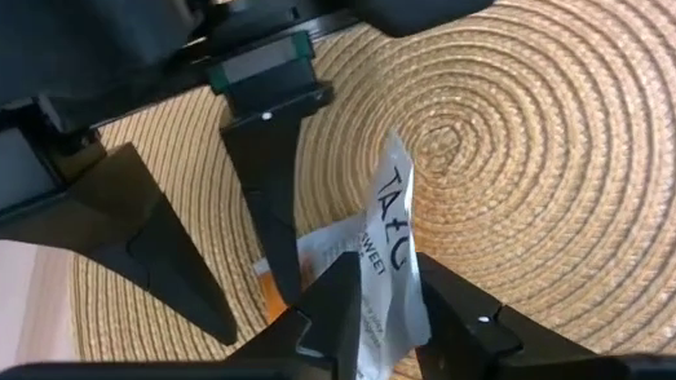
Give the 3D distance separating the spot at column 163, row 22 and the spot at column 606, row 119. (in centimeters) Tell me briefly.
About 12.3 cm apart.
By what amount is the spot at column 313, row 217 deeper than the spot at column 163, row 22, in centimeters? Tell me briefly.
Roughly 10.0 cm.
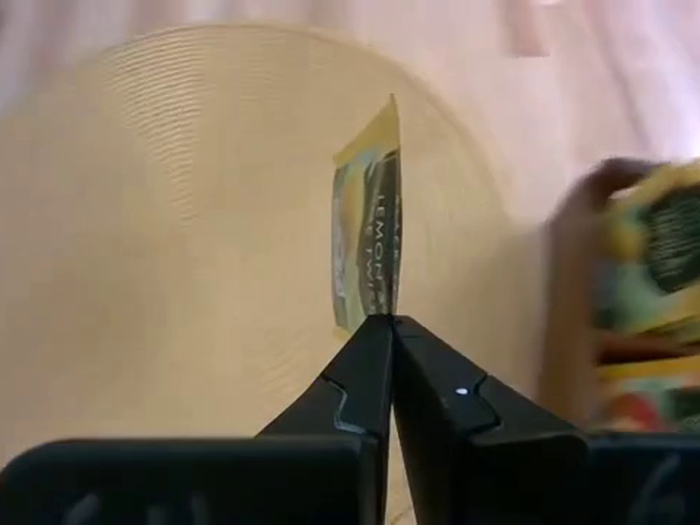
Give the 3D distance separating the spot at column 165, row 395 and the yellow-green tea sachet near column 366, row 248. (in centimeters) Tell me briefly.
About 17.1 cm apart.
